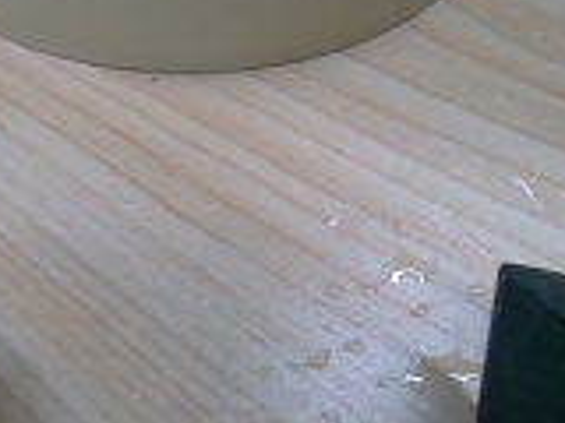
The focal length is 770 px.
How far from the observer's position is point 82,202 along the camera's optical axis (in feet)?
0.385

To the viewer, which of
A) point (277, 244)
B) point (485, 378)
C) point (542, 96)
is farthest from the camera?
point (542, 96)

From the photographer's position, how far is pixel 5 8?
0.419 ft

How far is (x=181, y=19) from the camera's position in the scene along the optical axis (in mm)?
125

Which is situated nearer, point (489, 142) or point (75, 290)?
point (75, 290)

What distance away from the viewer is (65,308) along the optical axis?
0.351 ft

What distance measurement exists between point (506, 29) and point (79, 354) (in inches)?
3.87

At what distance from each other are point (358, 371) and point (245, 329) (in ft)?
0.054

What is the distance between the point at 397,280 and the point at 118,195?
0.044 meters

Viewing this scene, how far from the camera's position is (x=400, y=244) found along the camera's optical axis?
12.2 cm

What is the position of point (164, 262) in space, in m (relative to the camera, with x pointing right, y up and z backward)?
(-0.018, -0.008, -0.114)

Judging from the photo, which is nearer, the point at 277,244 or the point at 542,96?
the point at 277,244

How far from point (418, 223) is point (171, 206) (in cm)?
3.8

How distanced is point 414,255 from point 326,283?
0.015m

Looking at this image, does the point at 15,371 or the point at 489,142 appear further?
the point at 489,142

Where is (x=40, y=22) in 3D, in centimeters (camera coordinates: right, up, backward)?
(-4.1, 3.2, -12.7)

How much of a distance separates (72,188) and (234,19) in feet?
0.125

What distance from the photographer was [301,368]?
0.356 feet

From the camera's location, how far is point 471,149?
0.442 ft

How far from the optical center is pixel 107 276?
0.111 meters

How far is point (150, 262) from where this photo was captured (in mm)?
113

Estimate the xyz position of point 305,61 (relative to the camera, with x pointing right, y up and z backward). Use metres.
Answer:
(0.003, 0.026, -0.140)

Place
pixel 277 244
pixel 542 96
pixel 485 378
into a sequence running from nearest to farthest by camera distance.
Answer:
pixel 485 378
pixel 277 244
pixel 542 96
